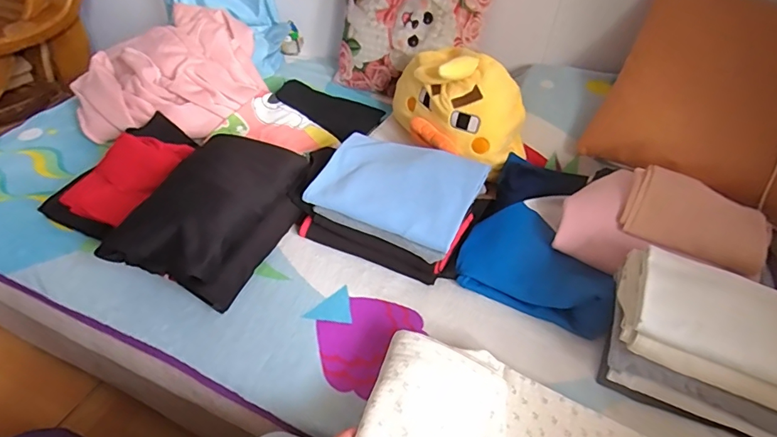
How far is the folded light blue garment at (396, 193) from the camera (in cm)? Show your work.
Edges: (329, 159), (468, 210)
Actual size ≈ 24.4 cm
Size in the image = sqrt((468 - 329)^2 + (210 - 159)^2) = 148 px
Focal length ≈ 470 px
Depth = focal length * actual size / size in the image = 470 * 24.4 / 148 = 77.5 cm
